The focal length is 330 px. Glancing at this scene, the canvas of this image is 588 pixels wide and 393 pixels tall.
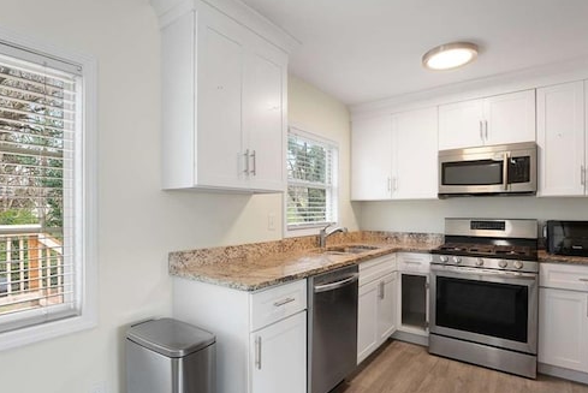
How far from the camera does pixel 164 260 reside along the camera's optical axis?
1970 millimetres

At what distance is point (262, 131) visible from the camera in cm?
220

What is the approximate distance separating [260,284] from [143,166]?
963 mm

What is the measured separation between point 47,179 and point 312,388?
190 cm

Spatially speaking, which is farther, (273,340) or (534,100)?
(534,100)

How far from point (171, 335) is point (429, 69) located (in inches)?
110

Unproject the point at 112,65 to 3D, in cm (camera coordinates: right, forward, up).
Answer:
(-97, 179, 70)

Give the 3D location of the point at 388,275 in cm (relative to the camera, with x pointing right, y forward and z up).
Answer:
(90, 315, -76)

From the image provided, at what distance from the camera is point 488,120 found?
3.19 meters

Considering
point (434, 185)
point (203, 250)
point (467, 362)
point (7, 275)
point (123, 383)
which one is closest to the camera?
point (7, 275)

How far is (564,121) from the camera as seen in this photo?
2.89 metres

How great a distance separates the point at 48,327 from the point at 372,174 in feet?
10.6

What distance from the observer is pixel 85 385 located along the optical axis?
62.6 inches

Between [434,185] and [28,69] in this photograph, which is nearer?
[28,69]

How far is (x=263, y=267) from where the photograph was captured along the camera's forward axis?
2163mm

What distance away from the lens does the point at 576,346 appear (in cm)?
254

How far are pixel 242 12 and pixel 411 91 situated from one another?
2.13m

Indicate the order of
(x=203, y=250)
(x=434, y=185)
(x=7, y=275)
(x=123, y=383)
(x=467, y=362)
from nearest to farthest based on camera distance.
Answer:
(x=7, y=275) < (x=123, y=383) < (x=203, y=250) < (x=467, y=362) < (x=434, y=185)

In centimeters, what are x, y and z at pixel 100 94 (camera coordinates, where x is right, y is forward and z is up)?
(-101, 174, 53)

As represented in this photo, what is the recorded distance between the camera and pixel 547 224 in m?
2.88

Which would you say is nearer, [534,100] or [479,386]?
[479,386]

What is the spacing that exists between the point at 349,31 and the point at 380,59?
21.0 inches

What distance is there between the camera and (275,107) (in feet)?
7.59
